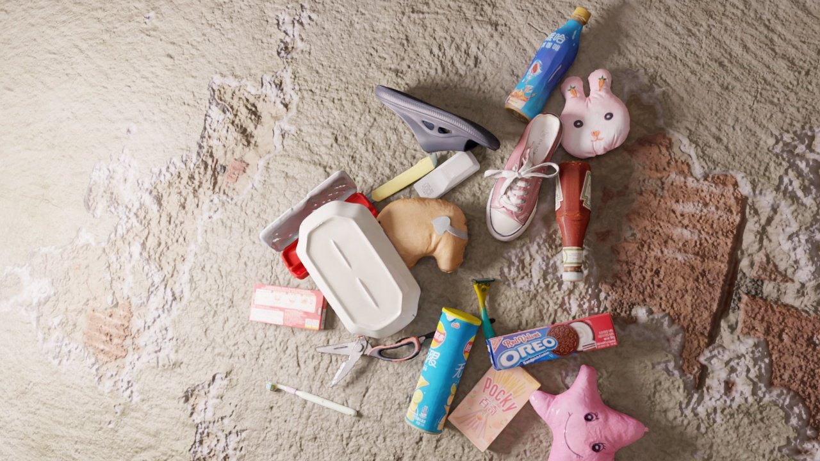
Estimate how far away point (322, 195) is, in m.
1.043
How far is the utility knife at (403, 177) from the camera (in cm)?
112.6
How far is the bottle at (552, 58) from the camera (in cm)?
105.2
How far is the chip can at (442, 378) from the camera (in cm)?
102.8
